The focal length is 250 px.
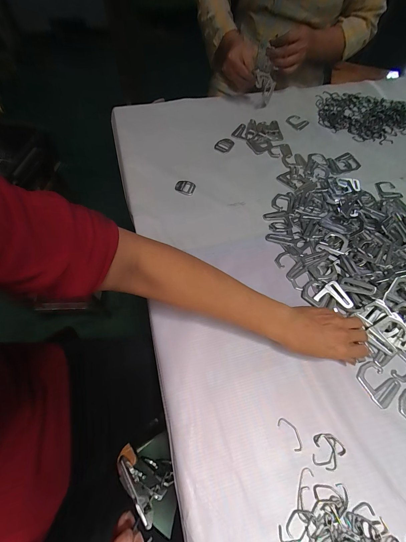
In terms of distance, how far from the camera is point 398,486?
29.6cm

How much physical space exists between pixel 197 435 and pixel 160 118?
0.770m

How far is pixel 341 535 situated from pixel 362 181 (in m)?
0.593

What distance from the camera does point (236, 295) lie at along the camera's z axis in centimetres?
30.1

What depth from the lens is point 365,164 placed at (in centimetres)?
57.9

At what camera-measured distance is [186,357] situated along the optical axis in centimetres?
34.2

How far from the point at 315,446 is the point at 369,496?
74 millimetres

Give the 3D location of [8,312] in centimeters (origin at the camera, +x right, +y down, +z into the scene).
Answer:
(-80.4, 17.3, 102.5)

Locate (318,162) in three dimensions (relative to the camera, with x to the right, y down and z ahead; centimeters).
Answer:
(26.2, -24.5, 56.1)

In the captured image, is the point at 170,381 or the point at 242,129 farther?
the point at 242,129

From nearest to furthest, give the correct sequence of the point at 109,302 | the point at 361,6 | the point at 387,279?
the point at 387,279
the point at 361,6
the point at 109,302

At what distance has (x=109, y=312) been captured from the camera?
119.6cm

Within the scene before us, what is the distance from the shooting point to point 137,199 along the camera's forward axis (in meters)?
0.480

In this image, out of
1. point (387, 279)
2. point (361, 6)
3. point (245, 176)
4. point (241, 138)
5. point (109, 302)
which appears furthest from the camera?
point (109, 302)

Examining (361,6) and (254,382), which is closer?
(254,382)

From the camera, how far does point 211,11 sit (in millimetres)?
699

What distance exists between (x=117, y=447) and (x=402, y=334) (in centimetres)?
44.0

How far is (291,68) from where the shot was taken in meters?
0.667

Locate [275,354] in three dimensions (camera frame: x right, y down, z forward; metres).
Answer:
(0.104, 0.120, 0.355)

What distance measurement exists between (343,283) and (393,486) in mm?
259

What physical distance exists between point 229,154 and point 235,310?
0.421m

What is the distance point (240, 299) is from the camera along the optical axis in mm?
301

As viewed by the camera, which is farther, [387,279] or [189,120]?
[189,120]
